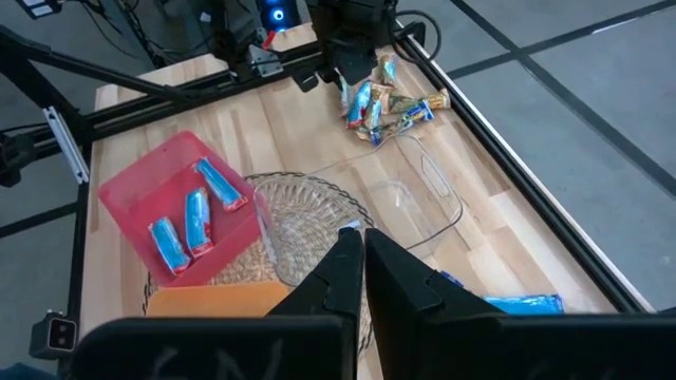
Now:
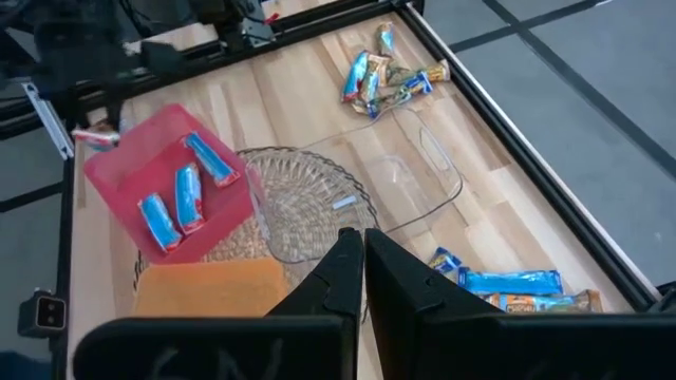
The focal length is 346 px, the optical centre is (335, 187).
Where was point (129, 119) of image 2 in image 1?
[142, 146]
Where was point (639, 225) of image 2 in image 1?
[646, 248]
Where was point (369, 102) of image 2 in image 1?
[372, 130]
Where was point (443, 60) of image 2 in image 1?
[443, 89]
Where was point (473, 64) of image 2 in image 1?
[473, 91]
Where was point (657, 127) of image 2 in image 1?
[659, 150]
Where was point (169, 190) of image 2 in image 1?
[179, 214]
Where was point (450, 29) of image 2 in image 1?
[450, 56]
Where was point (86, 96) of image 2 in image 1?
[102, 123]
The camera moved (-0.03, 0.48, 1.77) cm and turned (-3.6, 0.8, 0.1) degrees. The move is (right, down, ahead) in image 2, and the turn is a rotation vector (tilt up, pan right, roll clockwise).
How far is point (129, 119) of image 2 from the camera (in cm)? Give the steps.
Match in image 1: (142, 146)
Lens distortion: small
Without the rotation = (142, 146) rotated by (3.6, -0.8, -0.1) degrees = (134, 124)
Disparity in x = 134 - 129 = 5 px, too small to triangulate
Estimated depth ≈ 68.3 cm
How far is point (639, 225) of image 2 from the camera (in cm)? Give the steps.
Match in image 1: (646, 248)
Lens distortion: small
Without the rotation = (646, 248) rotated by (3.6, -0.8, -0.1) degrees = (635, 225)
Disparity in x = 635 - 639 = -4 px, too small to triangulate
Estimated depth ≈ 131.4 cm
